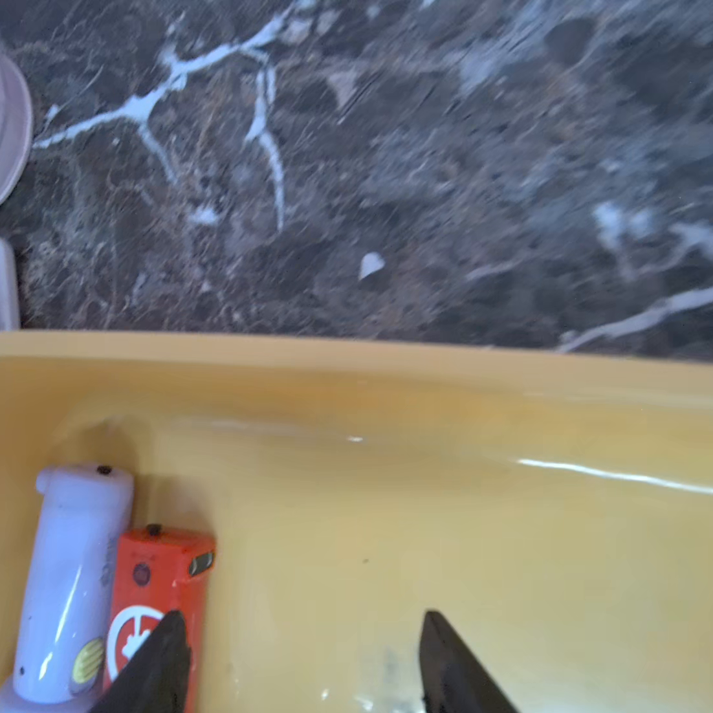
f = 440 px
**Which side of the fingers is the yellow storage box at (x=433, y=510) on, and how far over? A rough figure will do.**
49 mm to the right

**pointing line of jaws within 48 mm of the lilac flashlight at (x=72, y=583)
(Y/N)**
N

**Distance, please: fingertips to the red flashlight at (x=158, y=571). A rough figure will do.**
About 97 mm

